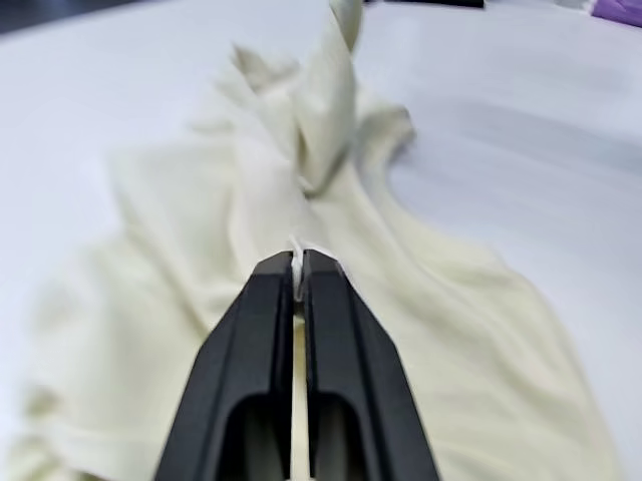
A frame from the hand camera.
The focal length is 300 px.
**How far into the scene is the point at (65, 407), counting from the camera? Answer in inches. Roughly is fine.**
Around 4 inches

**The point at (436, 294) or the point at (284, 299): which one is nearer the camera?**
The point at (284, 299)

**Work out how far the point at (512, 402) is from the camera's viewpoint. Answer in inches. Roughly is fine.**
Around 5 inches

**Which of the point at (482, 447) and the point at (219, 146) is at the front, depth-wise?**
The point at (482, 447)

**How far into the scene is the point at (406, 231), counting from the camera? Answer in inches. Roughly is fine.**
Around 7 inches

**Work out how far the point at (512, 402) is from the point at (406, 231). Answer in inches. Roughly is fine.**
Around 4 inches

